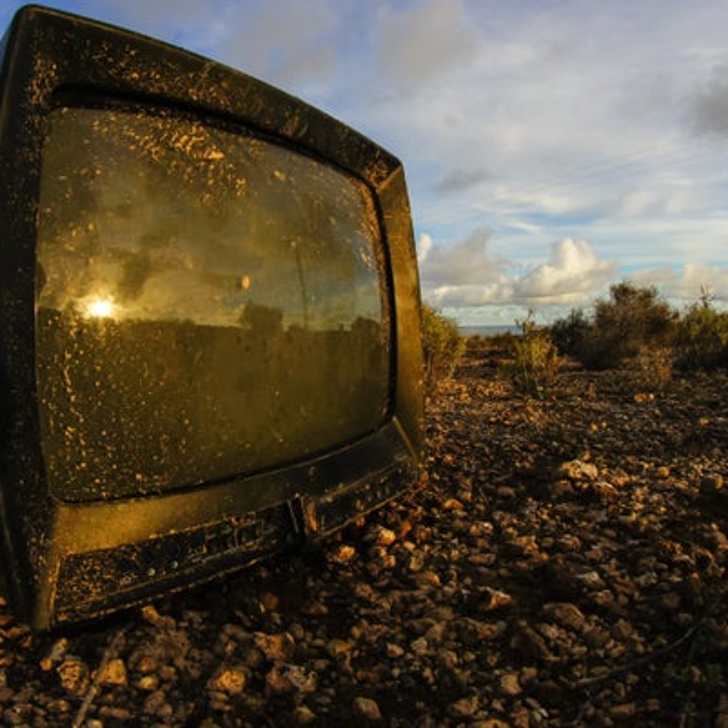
Operator: depth of the dark plastic housing
Answer in millimetres. No need to be exact. Write numbers in words.
Robot: Four hundred ninety-three millimetres
Operator: depth of the surface at x=127, y=53
Answer in millimetres. No need to be exact. Write numbers in words.
Robot: Four hundred sixty-three millimetres
Operator: depth of the surface at x=60, y=594
Answer in millimetres. No need to be exact. Write numbers in words.
Robot: Four hundred sixteen millimetres
Operator: depth of the surface at x=373, y=189
Answer in millimetres. No need to be exact. Write numbers in words.
Robot: Six hundred eighty-seven millimetres
Operator: depth of the surface at x=233, y=371
Answer in millimetres. No need to be exact. Write numbers in words.
Robot: Five hundred twenty-three millimetres
